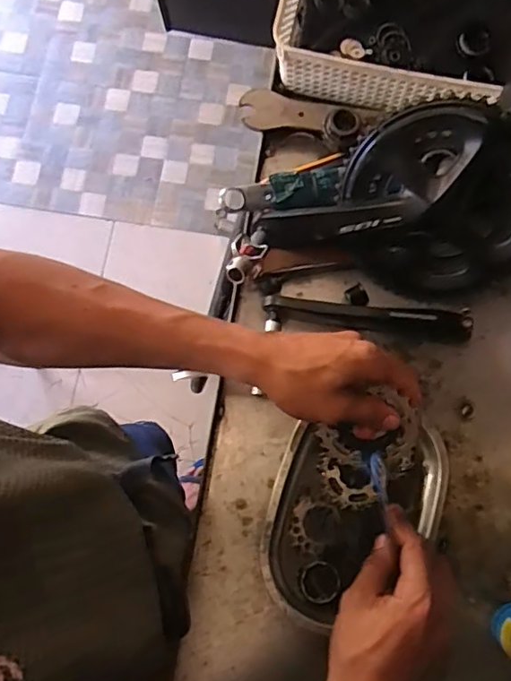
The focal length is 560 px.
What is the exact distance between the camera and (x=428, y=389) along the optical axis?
0.568 meters

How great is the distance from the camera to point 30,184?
62.71 inches

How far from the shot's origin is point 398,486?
0.538 metres

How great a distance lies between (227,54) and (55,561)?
1636 mm

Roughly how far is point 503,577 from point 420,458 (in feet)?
0.446

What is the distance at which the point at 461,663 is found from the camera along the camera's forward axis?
1.648 feet

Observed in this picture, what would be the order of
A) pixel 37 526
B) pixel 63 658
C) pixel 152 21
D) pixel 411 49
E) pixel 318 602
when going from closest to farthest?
1. pixel 63 658
2. pixel 37 526
3. pixel 318 602
4. pixel 411 49
5. pixel 152 21

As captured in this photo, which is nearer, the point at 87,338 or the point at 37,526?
the point at 37,526

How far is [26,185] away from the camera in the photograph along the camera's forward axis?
1.591m

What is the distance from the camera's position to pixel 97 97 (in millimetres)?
1654

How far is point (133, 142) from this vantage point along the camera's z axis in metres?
1.620

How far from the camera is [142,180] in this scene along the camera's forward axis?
159.7cm

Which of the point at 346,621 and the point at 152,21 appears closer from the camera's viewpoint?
the point at 346,621

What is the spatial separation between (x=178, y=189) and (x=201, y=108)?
25.5 cm

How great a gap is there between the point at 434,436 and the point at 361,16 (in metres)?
0.476

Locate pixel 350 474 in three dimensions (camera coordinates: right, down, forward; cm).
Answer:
(9.4, 13.1, 53.3)

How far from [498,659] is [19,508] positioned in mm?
443

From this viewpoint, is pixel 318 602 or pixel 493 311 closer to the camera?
pixel 318 602

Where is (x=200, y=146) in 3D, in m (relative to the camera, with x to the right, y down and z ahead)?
(-0.147, -0.536, 1.607)

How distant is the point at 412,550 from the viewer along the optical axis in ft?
1.349

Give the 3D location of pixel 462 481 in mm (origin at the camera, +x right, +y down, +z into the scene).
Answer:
(207, 142, 543)

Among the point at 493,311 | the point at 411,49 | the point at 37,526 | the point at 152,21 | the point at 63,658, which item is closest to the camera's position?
the point at 63,658

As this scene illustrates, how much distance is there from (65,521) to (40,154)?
4.828 feet
